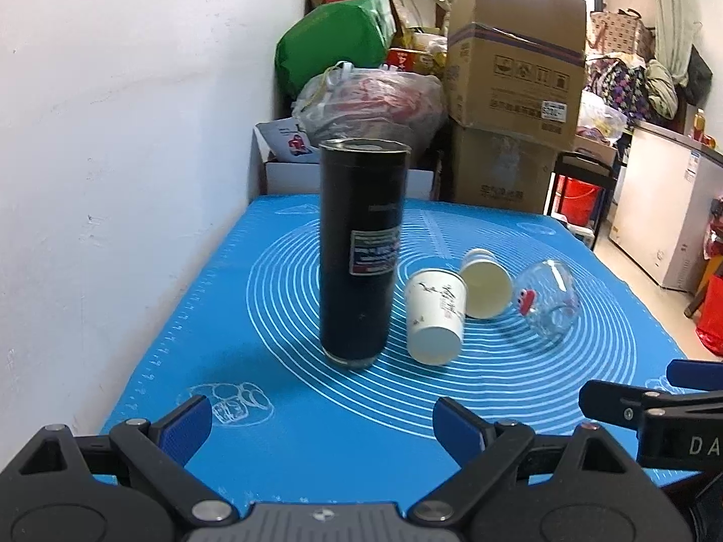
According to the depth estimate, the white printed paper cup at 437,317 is 32.9 centimetres from the camera.
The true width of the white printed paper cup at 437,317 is 5.7 centimetres.
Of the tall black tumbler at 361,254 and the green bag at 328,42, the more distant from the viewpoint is the green bag.
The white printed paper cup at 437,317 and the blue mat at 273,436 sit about 17.5 centimetres from each other.
